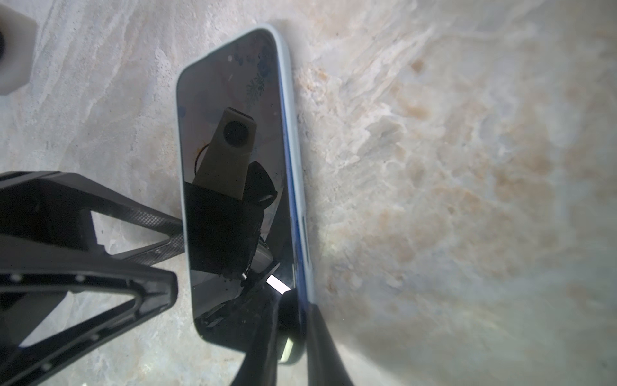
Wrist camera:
Prompt: Where does the phone sit, left or right, with respect to the gripper? Use a full sentence.
Response: From the hand's current position, the phone is to the left.

Prompt: Give me the range from the camera to the phone. Use a full sentence.
Response: From the viewpoint of this photo, the phone is 0.118m away.

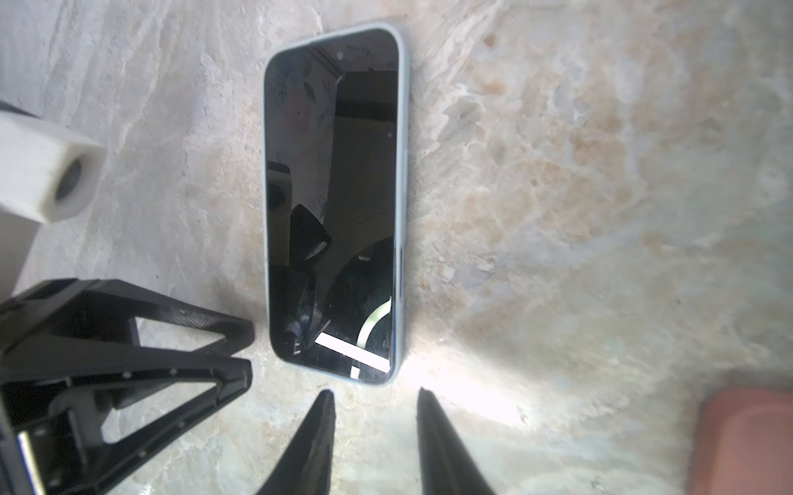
Prompt: Where does the phone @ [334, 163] sit, left or right, with respect to the gripper? Use a full sentence.
Response: From the hand's current position, the phone is to the left.

Prompt: Give me the range from the camera to the phone. Use a full sentence.
Response: From the viewpoint of this photo, the phone is 0.136m away.

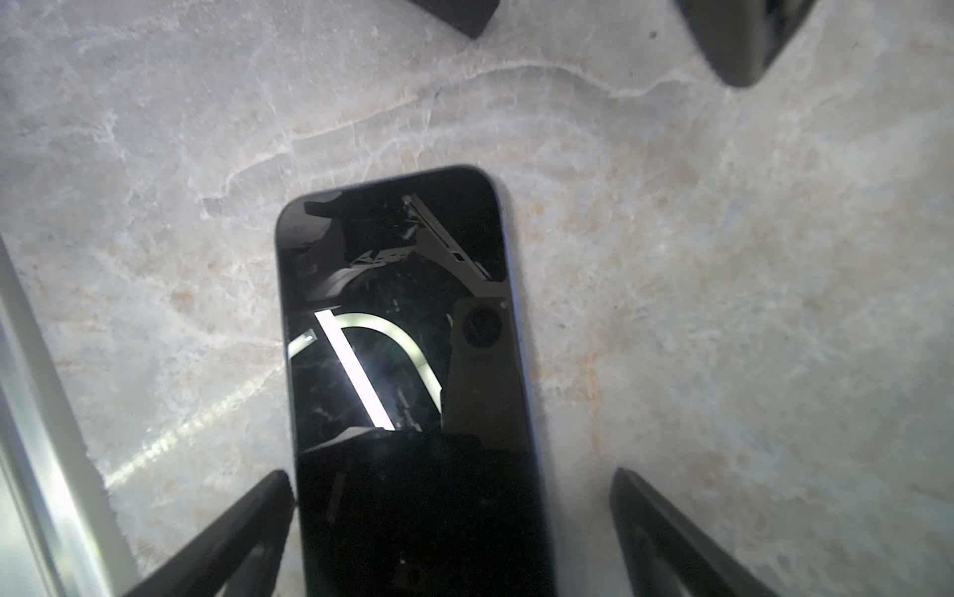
Prompt: Give me the range from the camera to the phone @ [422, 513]. Use a full sentence.
Response: From the viewpoint of this photo, the phone is 0.097m away.

